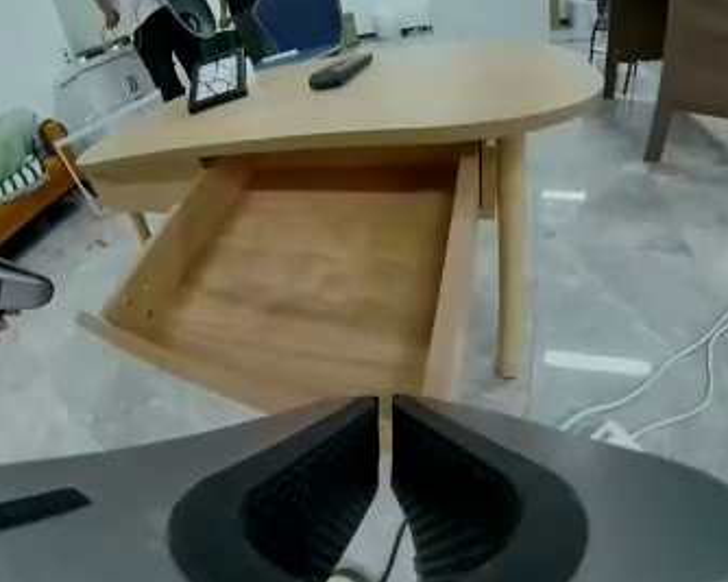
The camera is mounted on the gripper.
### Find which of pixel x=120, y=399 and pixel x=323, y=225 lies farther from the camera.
Pixel x=120, y=399.

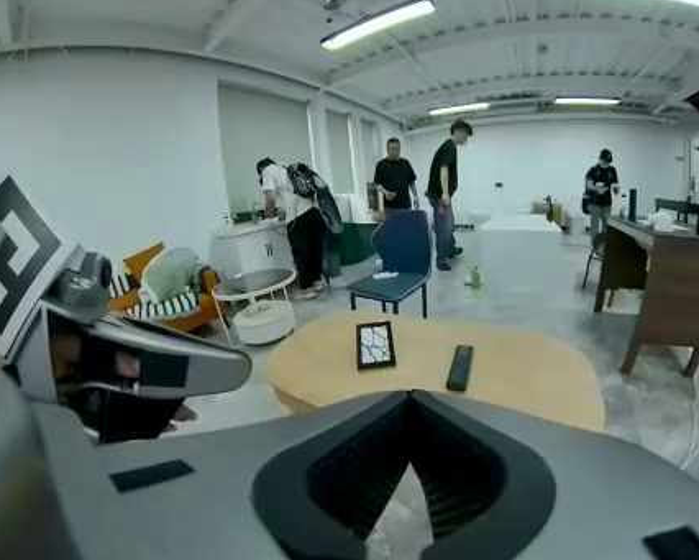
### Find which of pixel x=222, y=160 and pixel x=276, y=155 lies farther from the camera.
Pixel x=276, y=155.

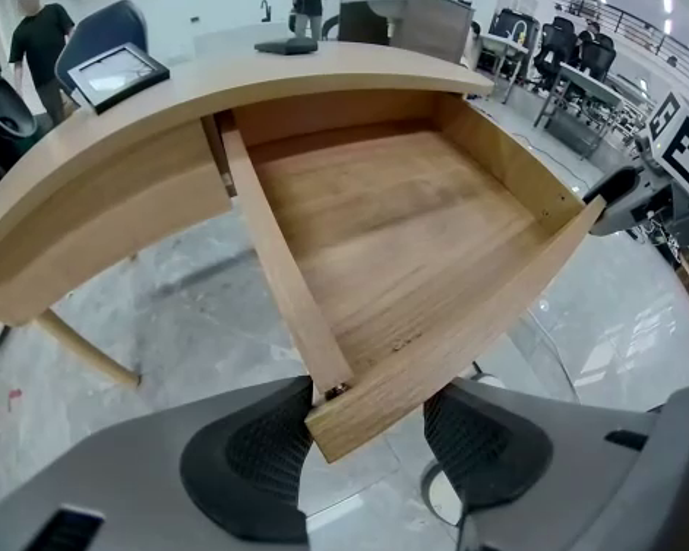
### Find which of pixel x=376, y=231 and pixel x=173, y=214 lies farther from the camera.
Pixel x=173, y=214.

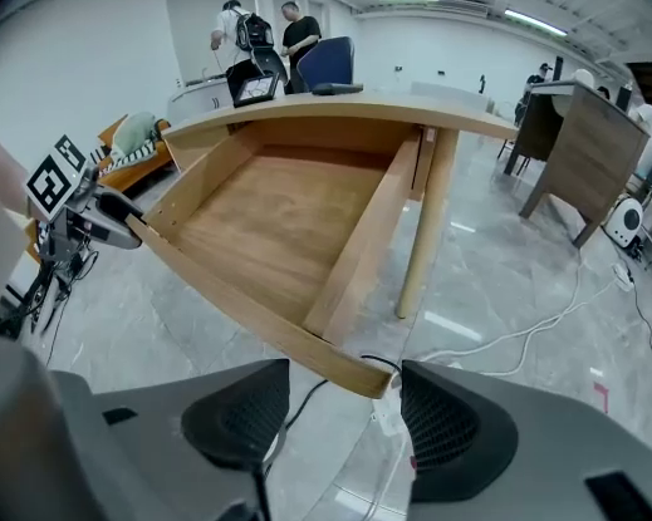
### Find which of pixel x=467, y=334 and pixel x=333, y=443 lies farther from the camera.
Pixel x=467, y=334.

